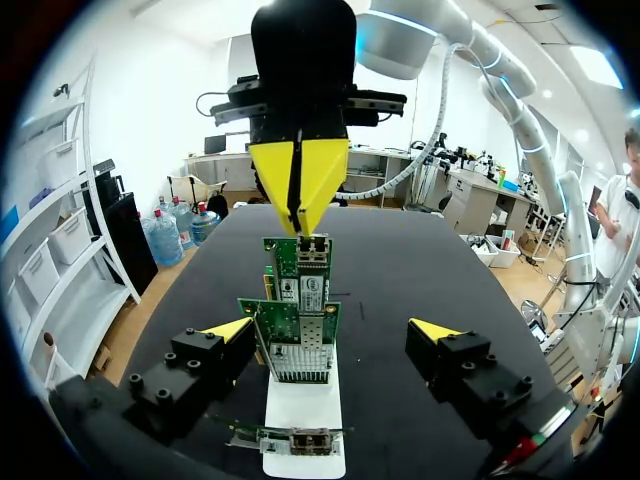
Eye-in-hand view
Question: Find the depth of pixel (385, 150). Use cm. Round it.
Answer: 236 cm

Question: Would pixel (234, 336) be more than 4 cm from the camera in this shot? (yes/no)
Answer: Yes

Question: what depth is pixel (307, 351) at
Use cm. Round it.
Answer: 15 cm

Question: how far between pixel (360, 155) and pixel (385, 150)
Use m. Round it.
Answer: 0.37 m

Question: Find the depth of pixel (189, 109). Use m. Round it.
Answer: 1.85 m

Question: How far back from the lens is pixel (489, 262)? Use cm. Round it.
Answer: 159 cm

